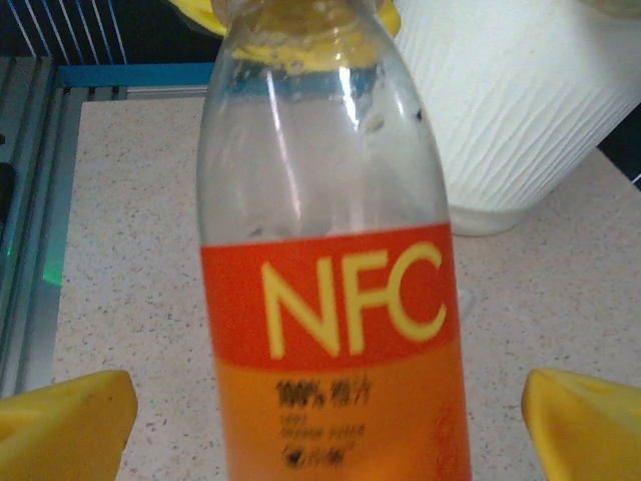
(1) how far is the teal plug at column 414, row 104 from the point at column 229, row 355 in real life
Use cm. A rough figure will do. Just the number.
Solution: teal plug not found
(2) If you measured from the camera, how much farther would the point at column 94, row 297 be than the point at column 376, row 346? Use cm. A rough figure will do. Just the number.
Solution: 26
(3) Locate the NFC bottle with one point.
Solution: column 326, row 332
